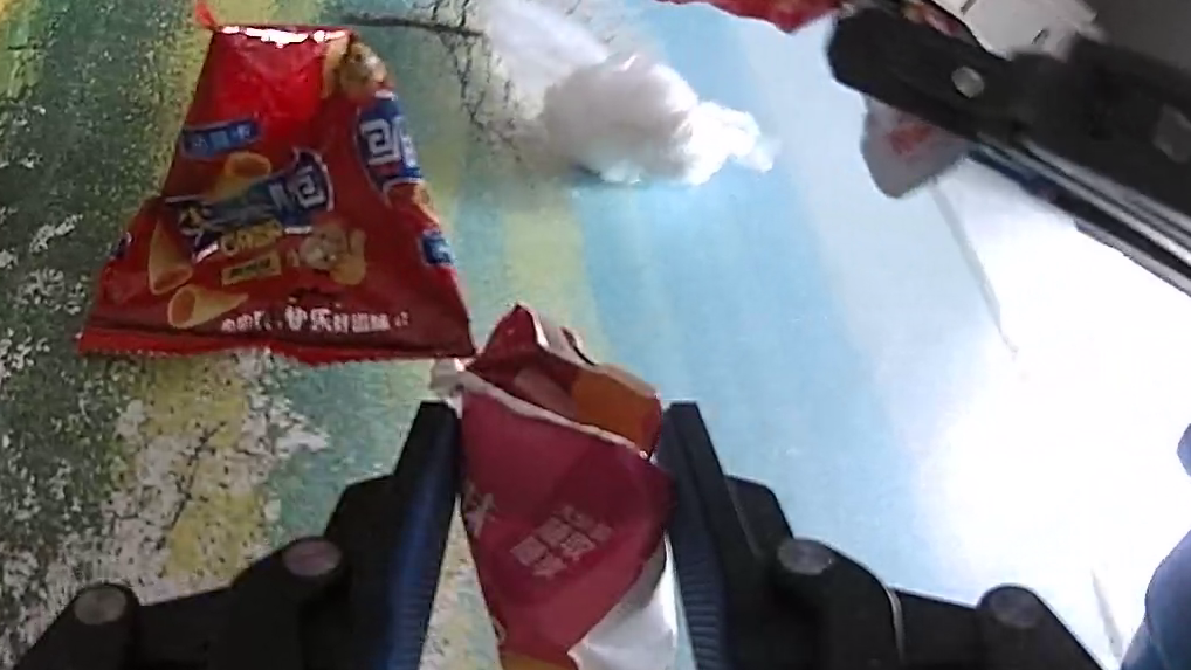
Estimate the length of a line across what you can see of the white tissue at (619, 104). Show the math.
Real size ≈ 3.7 cm
Endpoints: (587, 169), (644, 55)
Apparent size = √((644 − 587)² + (169 − 55)²) = 127 px
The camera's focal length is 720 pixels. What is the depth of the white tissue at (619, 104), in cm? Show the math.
Depth = focal length × real size ÷ apparent size = 720 × 3.7 ÷ 127 = 21.0 cm
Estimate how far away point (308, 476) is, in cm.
13.3
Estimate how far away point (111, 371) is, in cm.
12.8
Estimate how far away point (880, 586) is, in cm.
6.8
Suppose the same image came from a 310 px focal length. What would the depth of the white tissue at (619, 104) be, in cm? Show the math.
Depth = focal length × real size ÷ apparent size = 310 × 3.7 ÷ 127 = 9.0 cm
